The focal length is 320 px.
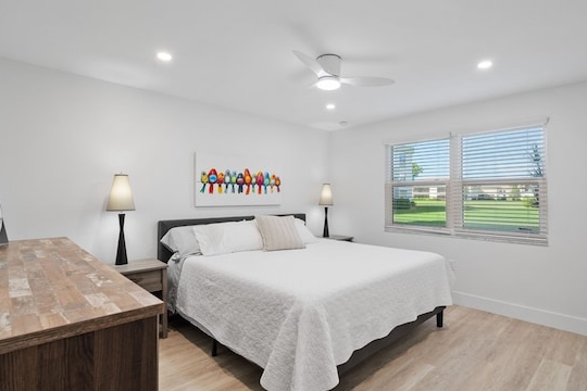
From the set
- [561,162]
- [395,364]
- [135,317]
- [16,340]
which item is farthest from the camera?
[561,162]

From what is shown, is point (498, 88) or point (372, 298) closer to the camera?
point (372, 298)

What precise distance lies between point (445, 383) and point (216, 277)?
1.82 meters

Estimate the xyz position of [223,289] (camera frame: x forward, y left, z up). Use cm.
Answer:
(244, 52, -70)

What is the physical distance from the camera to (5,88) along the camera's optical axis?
2.76 meters

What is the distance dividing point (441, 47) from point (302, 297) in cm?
205

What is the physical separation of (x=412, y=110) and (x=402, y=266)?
7.50 feet

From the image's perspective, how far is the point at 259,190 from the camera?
4.32 metres

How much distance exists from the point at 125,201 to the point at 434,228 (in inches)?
140

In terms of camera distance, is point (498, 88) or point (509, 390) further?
point (498, 88)

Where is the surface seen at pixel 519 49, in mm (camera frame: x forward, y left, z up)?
(2353, -1701, 1100)

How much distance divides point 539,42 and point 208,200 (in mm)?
3422

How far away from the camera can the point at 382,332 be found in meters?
2.26

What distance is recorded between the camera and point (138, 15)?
6.83 ft

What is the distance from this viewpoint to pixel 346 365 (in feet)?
6.67

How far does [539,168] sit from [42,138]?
4.74 metres

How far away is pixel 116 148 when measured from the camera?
10.8ft

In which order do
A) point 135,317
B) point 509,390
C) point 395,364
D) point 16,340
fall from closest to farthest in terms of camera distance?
1. point 16,340
2. point 135,317
3. point 509,390
4. point 395,364

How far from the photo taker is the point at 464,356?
101 inches

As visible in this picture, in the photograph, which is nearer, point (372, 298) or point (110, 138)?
point (372, 298)

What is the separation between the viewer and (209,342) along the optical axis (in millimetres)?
2898

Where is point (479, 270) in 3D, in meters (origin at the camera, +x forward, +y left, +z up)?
(3.63, -2.17, -0.88)

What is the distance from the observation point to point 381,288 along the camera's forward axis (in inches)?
90.5
